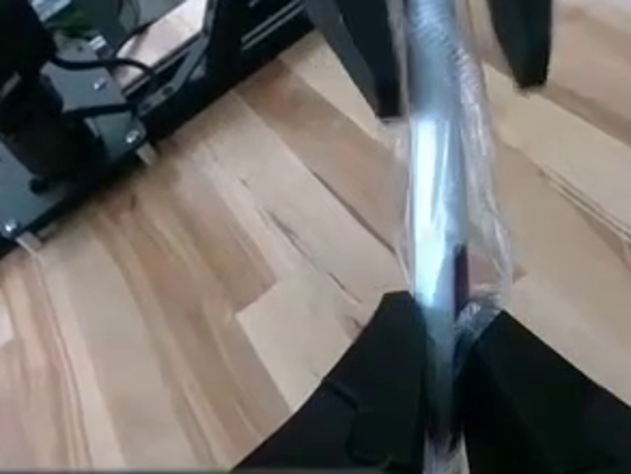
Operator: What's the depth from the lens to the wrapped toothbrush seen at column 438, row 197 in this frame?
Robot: About 9.6 centimetres
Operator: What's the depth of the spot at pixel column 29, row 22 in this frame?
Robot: About 48.5 centimetres
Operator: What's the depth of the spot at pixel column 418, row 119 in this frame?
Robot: About 9.9 centimetres
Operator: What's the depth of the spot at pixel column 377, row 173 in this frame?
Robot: About 43.1 centimetres
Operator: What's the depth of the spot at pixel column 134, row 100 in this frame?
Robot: About 57.7 centimetres
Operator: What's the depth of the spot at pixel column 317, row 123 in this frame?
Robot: About 49.1 centimetres
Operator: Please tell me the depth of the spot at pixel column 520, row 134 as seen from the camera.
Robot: About 39.7 centimetres
